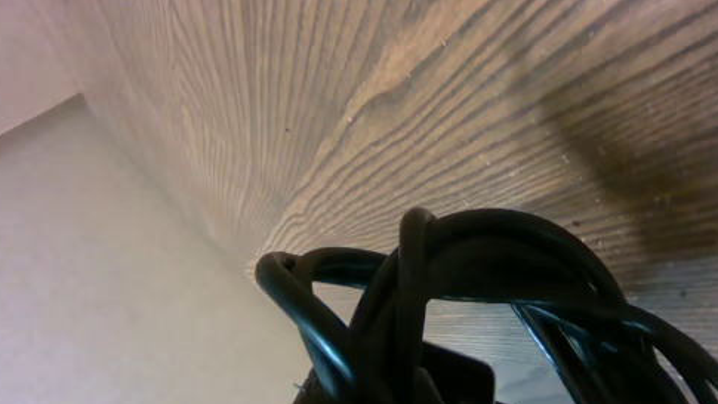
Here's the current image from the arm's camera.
The surface at (48, 135) appears at a camera distance of 83 cm.
The camera is separated from the surface at (221, 230) by 68 cm.
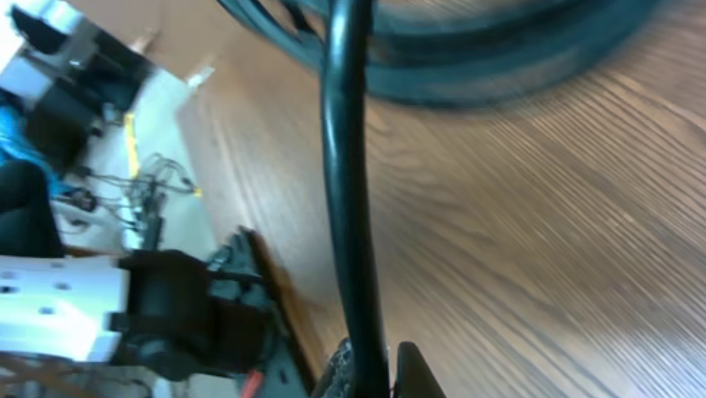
The surface at (470, 238) appears at a camera distance of 38 cm.
The camera is separated from the surface at (189, 81) by 86 cm.
